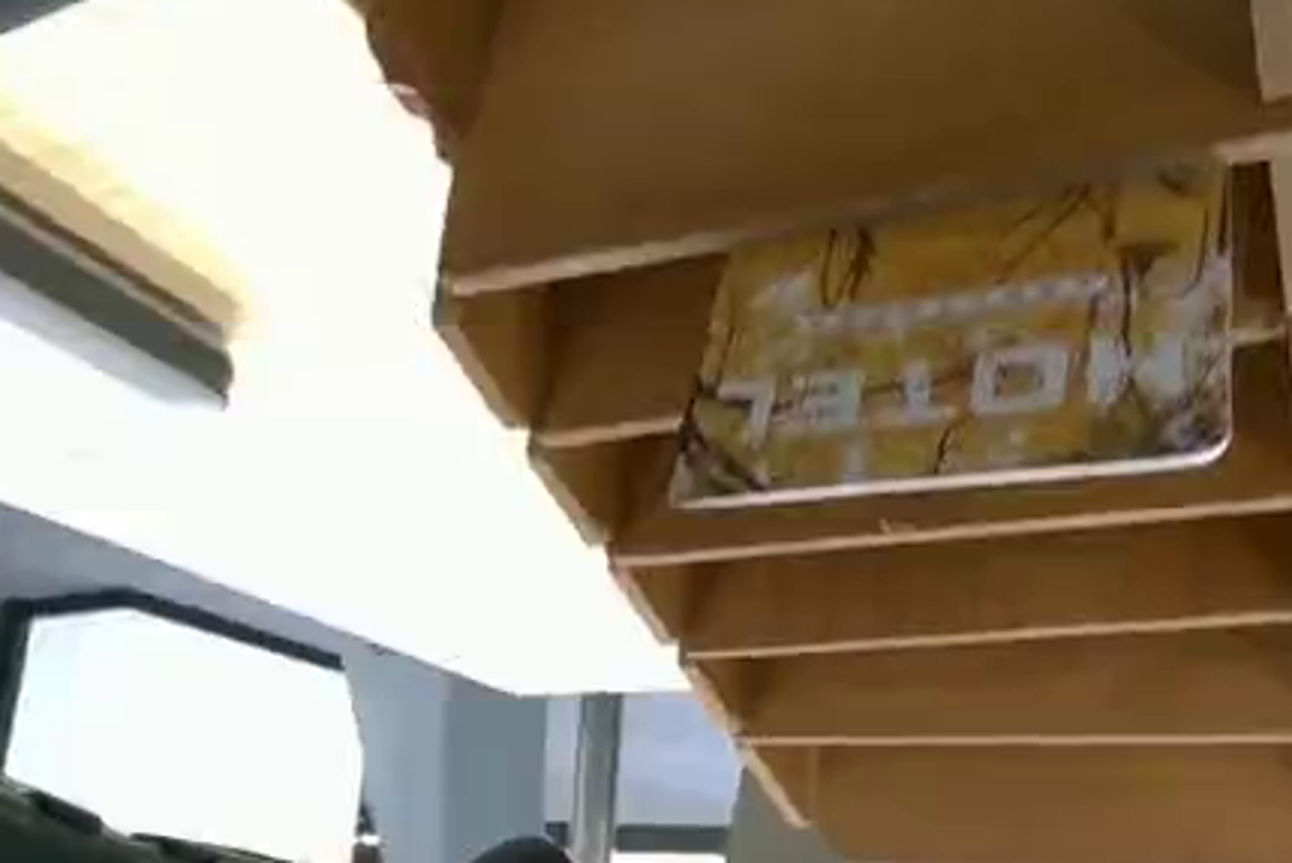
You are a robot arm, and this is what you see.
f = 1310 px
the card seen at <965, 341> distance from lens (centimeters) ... 12.4
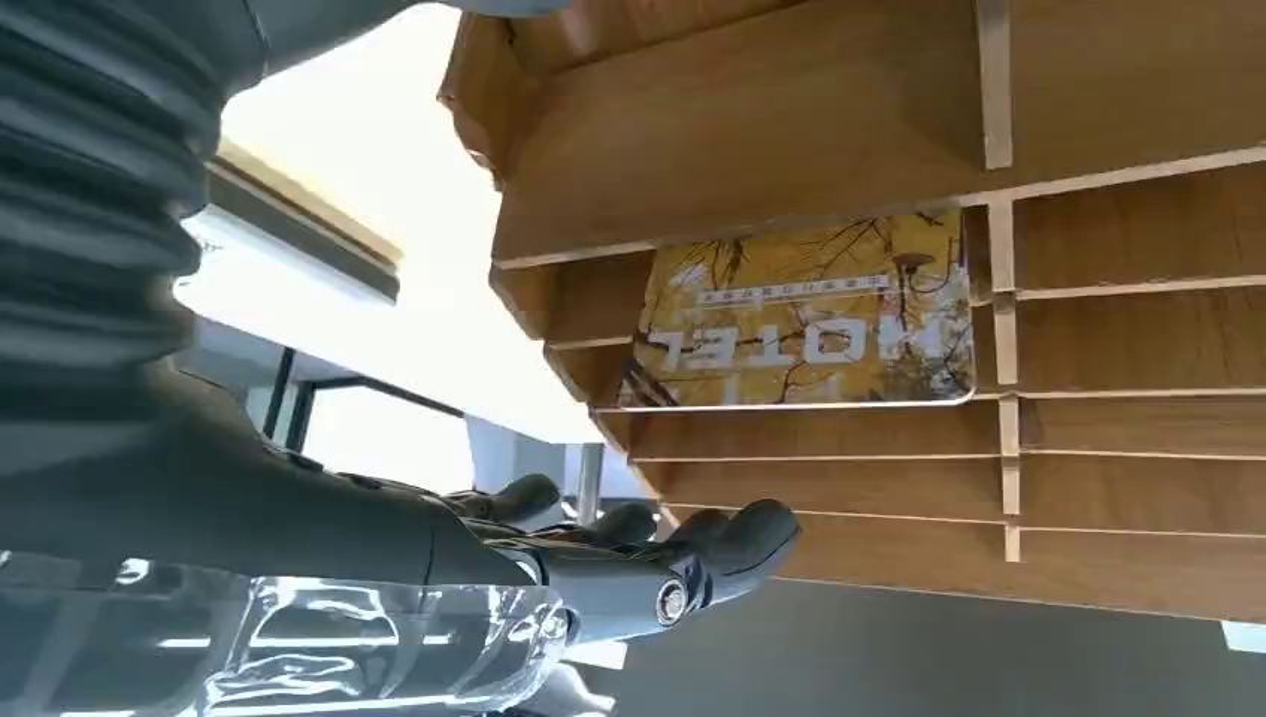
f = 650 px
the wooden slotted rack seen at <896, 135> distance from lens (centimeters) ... 10.5
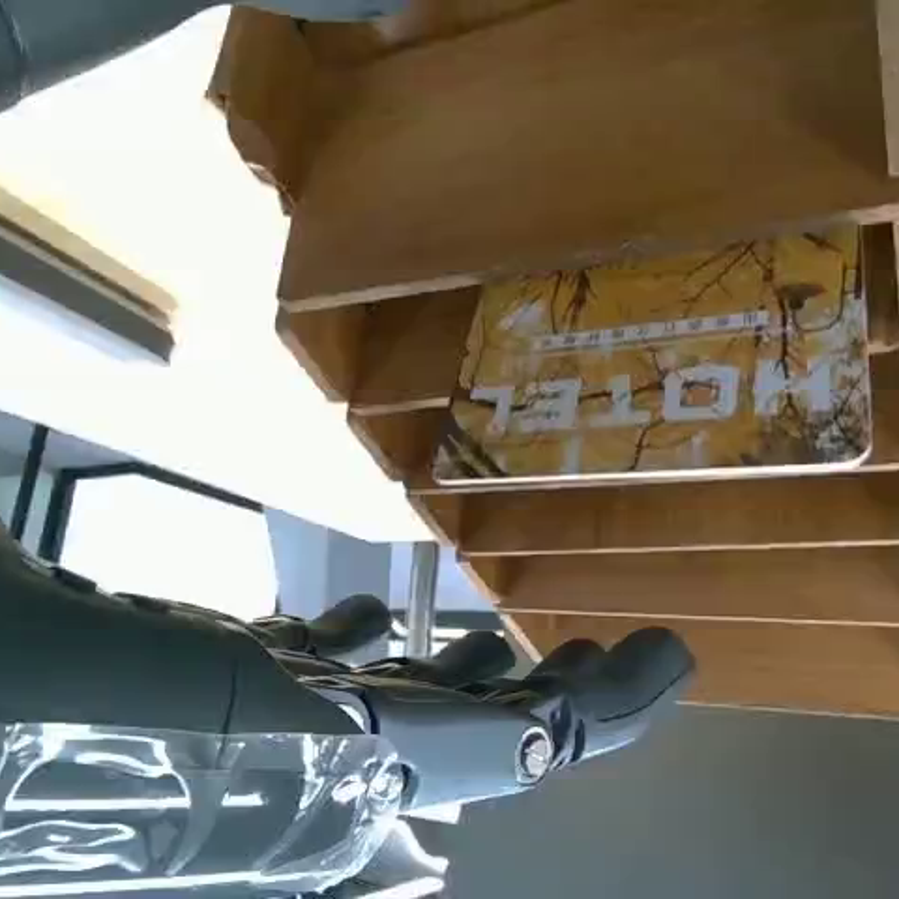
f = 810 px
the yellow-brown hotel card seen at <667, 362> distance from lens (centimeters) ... 10.0
